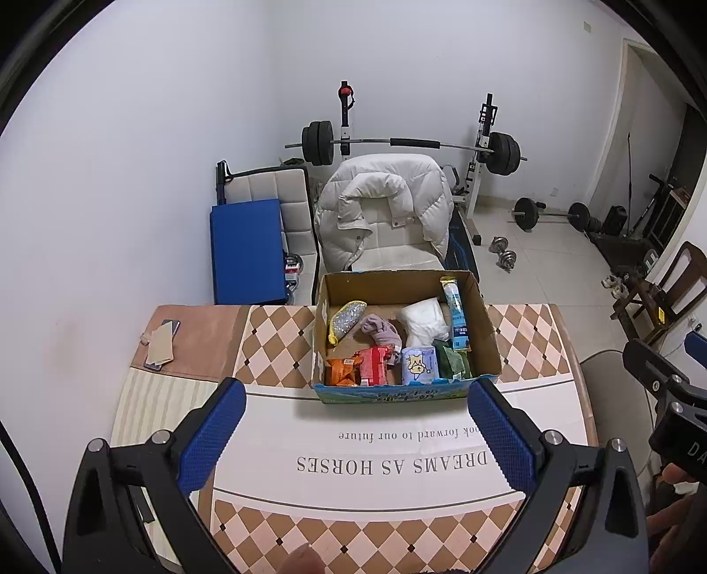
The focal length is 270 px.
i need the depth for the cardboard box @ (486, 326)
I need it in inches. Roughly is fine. 19 in
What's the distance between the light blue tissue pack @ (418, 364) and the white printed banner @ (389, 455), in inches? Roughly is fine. 7 in
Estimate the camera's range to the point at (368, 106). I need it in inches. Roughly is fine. 63 in
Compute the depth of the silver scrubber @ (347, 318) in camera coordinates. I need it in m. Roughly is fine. 0.58 m
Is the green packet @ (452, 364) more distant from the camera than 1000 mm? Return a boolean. false
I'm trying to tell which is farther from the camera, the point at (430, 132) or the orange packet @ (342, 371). the point at (430, 132)
